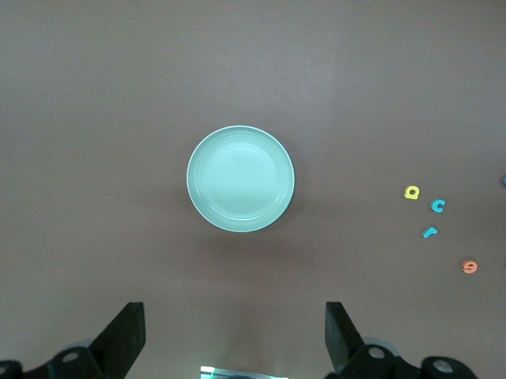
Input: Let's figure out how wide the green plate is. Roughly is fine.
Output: around 0.20 m
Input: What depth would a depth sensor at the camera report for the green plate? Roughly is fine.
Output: around 0.58 m
